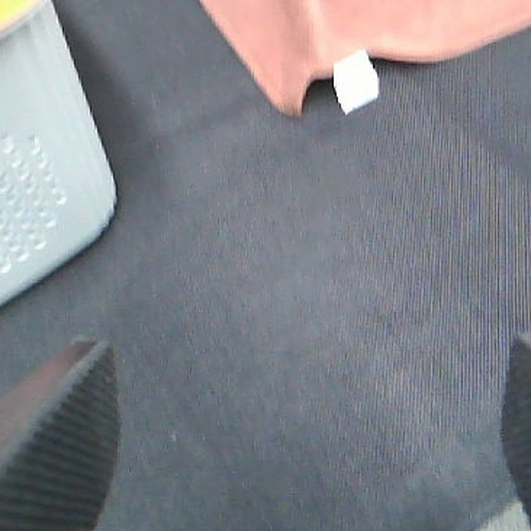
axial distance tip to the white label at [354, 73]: 38.2 cm
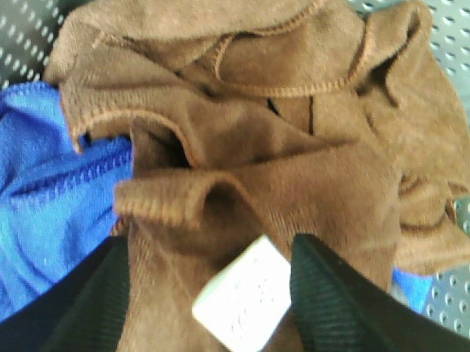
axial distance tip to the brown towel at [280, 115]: 10.1 cm
